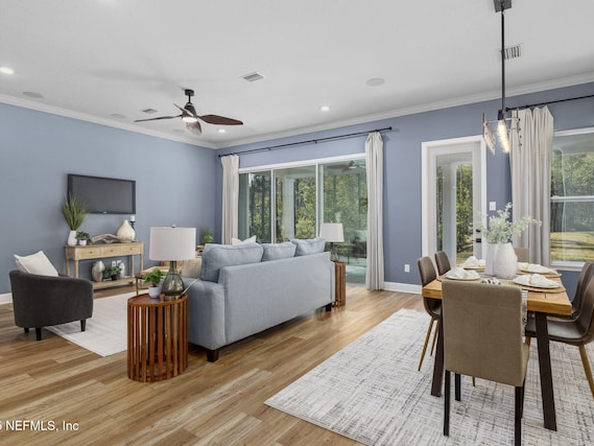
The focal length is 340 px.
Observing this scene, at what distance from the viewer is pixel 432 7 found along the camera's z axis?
2.86 meters

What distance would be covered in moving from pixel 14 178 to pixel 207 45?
3683 millimetres

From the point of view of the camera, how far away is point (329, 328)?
3.68 m

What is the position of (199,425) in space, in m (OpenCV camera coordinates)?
(-0.55, 1.15, 1.95)

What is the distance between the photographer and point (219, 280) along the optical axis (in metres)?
2.87

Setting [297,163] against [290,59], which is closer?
[290,59]

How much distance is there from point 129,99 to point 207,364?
4.09 metres

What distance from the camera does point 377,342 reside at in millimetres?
3251

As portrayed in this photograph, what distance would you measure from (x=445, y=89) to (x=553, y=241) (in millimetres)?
2430

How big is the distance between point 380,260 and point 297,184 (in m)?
2.35

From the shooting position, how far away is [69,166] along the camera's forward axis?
5548mm

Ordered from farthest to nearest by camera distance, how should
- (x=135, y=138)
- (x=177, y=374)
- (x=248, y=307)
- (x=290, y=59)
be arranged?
(x=135, y=138)
(x=290, y=59)
(x=248, y=307)
(x=177, y=374)

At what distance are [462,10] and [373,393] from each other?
3.11 metres

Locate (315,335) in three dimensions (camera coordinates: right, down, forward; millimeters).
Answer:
(188, 1131, 3451)

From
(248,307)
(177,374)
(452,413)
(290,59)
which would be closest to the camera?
(452,413)

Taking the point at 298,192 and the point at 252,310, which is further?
the point at 298,192

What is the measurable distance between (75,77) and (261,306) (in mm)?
3668

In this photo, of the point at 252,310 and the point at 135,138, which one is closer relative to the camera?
the point at 252,310

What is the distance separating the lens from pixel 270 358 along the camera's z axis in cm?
289

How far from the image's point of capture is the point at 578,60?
3787 millimetres

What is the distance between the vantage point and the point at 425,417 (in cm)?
202

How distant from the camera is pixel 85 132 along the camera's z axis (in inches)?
226

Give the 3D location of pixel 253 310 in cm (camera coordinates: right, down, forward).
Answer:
(-40, 80, 313)
